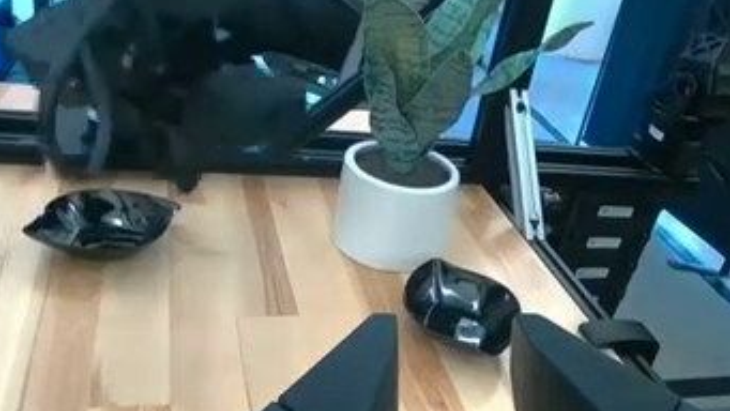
<question>In the eye-in-hand camera, how far vertically is the plant at column 422, row 52 from the gripper's approach line?</question>
<answer>6 millimeters up</answer>
<question>How far must the end effector move forward until its tips are level with the black dish at column 99, row 223?</question>
<answer>363 millimeters</answer>
<question>if the hand moves 300 millimeters straight ahead, does it still fall short of the plant at column 422, row 52
Return a boolean.</question>
<answer>true</answer>
<question>gripper to the black dish at column 99, row 223: go left or go right?</question>
<answer>left</answer>
